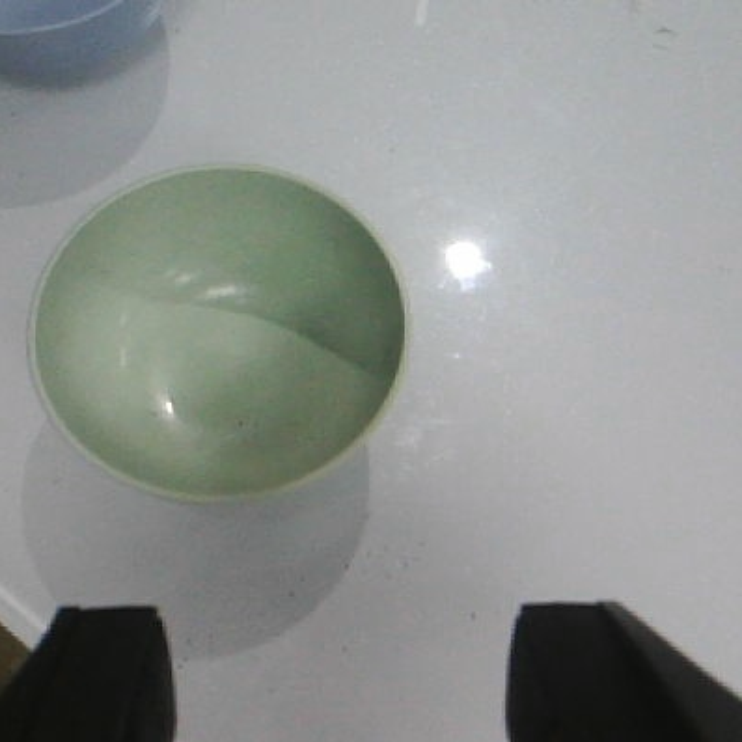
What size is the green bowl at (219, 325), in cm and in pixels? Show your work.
Real span ≈ 13.0 cm
Edges: (32, 333), (405, 333)
Apparent span = 405 - 32 = 373 px
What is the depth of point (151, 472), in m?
0.327
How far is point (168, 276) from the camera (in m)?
0.365
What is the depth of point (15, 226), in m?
0.404
